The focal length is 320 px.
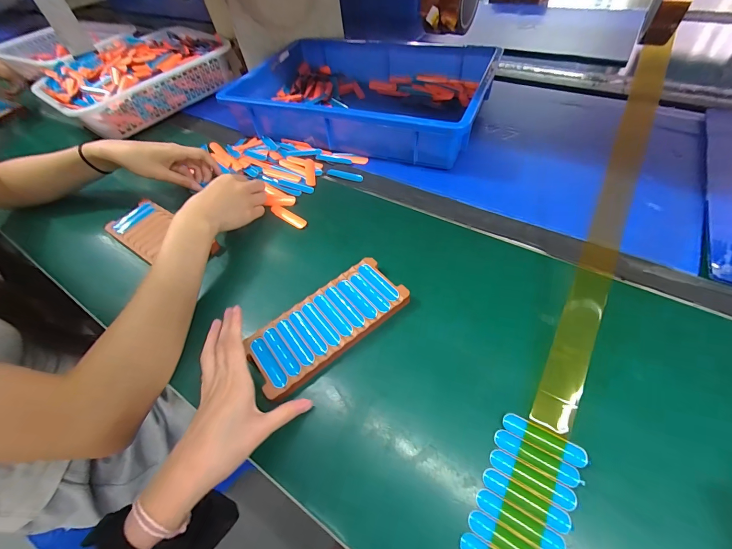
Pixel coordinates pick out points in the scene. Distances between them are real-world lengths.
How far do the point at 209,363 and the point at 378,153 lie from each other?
1.323 feet

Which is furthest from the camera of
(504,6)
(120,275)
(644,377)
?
(504,6)

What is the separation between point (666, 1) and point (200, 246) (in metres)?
0.637

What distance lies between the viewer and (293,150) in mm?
564

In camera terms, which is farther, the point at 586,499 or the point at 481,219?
the point at 481,219

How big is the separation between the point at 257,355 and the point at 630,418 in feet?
1.115

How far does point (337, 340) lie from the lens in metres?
0.328

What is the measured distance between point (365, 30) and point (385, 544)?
963 mm

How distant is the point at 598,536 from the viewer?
0.228m

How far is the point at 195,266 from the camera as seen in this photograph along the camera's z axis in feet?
1.219

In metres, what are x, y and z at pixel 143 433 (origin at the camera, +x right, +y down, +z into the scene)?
(-0.323, 0.231, 0.471)

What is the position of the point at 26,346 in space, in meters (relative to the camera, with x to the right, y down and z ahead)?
(-0.448, 0.094, 0.428)

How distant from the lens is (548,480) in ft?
0.814

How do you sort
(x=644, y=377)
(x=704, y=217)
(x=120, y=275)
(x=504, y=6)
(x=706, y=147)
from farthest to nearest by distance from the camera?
(x=504, y=6) > (x=120, y=275) > (x=706, y=147) > (x=704, y=217) > (x=644, y=377)

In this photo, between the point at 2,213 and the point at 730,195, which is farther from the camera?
the point at 2,213

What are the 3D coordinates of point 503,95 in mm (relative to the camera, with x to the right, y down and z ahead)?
(251, -327, 591)

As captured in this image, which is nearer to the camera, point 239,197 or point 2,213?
point 239,197

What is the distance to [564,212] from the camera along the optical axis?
42.4cm

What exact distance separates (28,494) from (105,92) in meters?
0.664

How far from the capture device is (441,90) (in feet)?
2.053

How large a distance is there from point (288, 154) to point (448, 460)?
1.637 ft

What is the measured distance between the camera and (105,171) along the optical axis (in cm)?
51.6

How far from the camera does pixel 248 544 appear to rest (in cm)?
71.9
